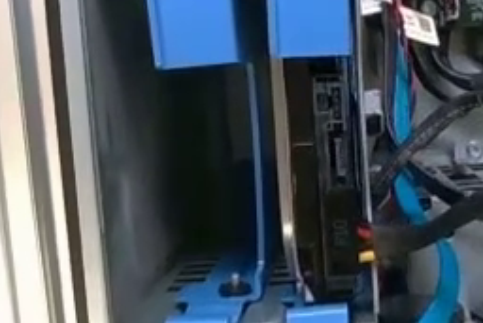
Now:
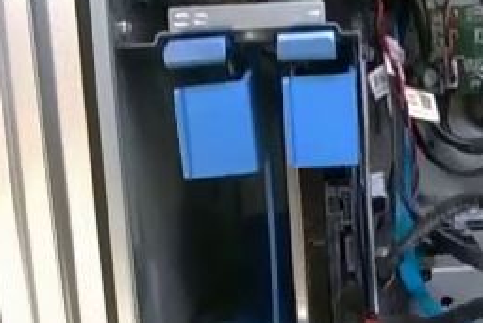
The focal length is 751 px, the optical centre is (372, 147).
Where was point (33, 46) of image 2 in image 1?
out of view
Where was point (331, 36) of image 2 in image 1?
out of view
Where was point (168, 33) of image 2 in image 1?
out of view
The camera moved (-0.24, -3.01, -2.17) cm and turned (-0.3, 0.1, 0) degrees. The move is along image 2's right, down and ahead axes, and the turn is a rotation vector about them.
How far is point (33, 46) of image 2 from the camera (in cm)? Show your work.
Same point in image 1: out of view, so can't triangulate
Depth: about 35.6 cm
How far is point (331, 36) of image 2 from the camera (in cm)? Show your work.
Same point in image 1: out of view, so can't triangulate
Depth: about 21.0 cm
